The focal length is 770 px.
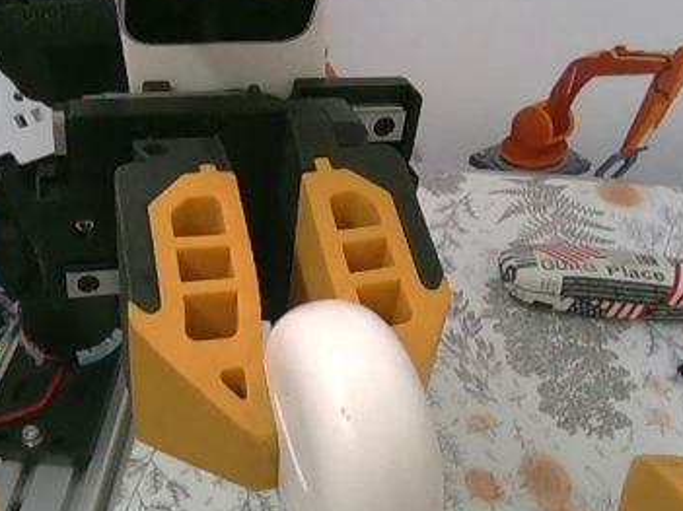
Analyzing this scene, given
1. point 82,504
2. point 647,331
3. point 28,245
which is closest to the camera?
point 28,245

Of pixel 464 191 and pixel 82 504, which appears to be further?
pixel 464 191

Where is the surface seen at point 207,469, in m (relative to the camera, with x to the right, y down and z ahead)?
(-0.026, 0.042, 0.151)

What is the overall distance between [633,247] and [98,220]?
54.7 centimetres

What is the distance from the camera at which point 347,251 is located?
0.544 ft

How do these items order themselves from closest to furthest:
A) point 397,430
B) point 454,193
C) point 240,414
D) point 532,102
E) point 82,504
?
point 397,430 < point 240,414 < point 82,504 < point 454,193 < point 532,102

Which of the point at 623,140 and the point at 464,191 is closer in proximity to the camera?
the point at 464,191

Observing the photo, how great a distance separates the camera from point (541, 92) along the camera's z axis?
752 mm

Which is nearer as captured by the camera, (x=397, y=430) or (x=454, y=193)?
(x=397, y=430)

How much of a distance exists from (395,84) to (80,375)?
35.4 cm

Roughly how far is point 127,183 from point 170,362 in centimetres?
4.4

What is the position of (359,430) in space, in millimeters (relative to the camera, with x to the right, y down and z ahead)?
(3, 26, 116)

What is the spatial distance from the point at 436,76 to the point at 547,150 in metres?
0.146

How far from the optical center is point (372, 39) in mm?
715

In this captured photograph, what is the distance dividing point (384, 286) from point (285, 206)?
4.6cm

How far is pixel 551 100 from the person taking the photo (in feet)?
2.482

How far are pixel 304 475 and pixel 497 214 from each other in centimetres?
56.9

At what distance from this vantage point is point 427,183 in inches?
27.57

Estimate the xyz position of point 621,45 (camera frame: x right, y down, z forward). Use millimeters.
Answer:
(262, -197, 719)

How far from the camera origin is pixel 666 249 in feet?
2.129

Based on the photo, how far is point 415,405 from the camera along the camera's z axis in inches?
4.73

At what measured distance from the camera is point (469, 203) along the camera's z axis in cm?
68.1

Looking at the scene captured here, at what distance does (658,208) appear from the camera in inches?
27.39
